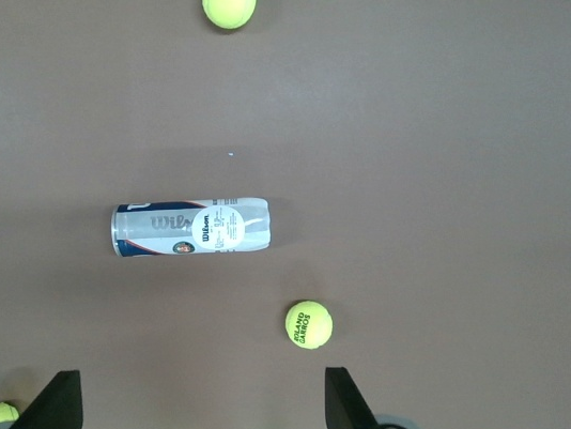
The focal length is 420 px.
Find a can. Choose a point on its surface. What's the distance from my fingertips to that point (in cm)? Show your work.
Where the fingertips would meet: pixel (204, 374), depth ≈ 16.4 cm
Can: pixel (227, 225), depth ≈ 54.6 cm
Ahead = object depth − fingertip depth = 54.6 − 16.4 = 38.2 cm
Right of the fingertips ≈ 0.5 cm
Down from the fingertips ≈ -5.8 cm
Straight-line distance = √(ahead² + right² + down²) = √(38.2² + 0.5² + (-5.8)²) = 38.6 cm
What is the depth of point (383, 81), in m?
0.572
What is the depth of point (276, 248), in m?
0.623
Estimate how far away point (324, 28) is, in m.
0.559
